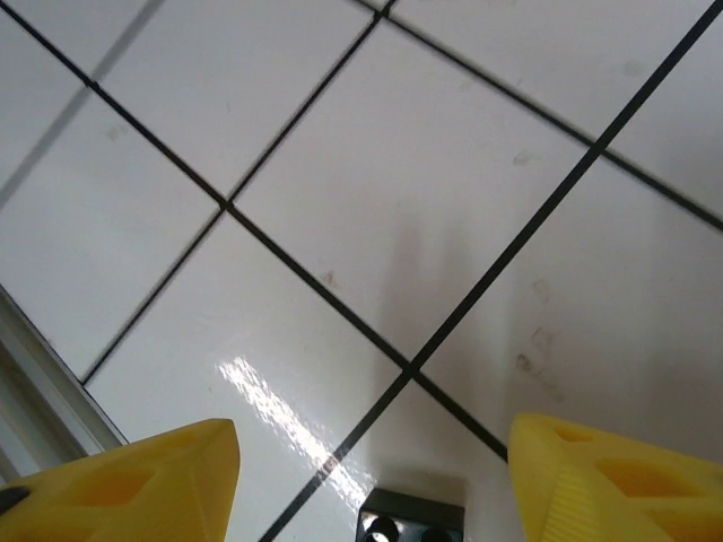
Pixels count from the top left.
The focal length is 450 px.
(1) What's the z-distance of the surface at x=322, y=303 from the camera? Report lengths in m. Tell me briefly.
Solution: The camera is 0.167 m from the surface at x=322, y=303.
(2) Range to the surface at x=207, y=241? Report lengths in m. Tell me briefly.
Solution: I'd say 0.183 m.
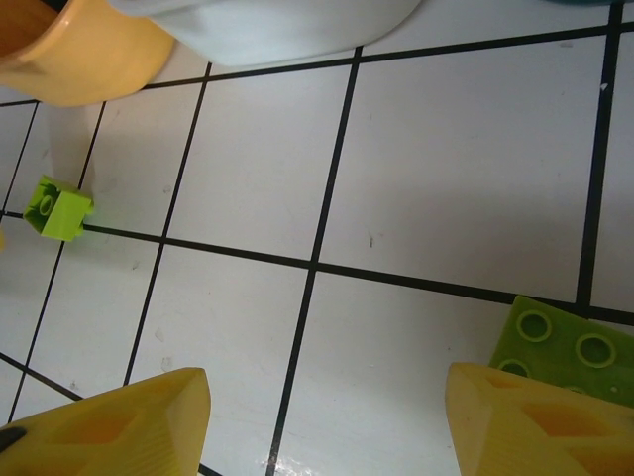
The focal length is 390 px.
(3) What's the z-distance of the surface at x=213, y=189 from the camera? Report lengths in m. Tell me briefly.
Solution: The camera is 0.212 m from the surface at x=213, y=189.
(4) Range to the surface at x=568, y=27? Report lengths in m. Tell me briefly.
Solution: I'd say 0.144 m.
